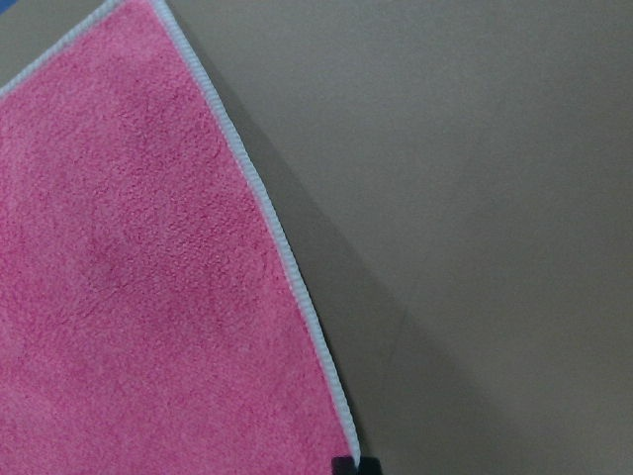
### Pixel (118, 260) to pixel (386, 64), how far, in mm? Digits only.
148

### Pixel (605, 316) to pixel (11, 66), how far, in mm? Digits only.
292

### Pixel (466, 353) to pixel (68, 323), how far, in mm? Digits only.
182

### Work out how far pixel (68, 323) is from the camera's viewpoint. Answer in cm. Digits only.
21.8

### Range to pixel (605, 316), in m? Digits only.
0.170

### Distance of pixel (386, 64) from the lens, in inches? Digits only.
7.4

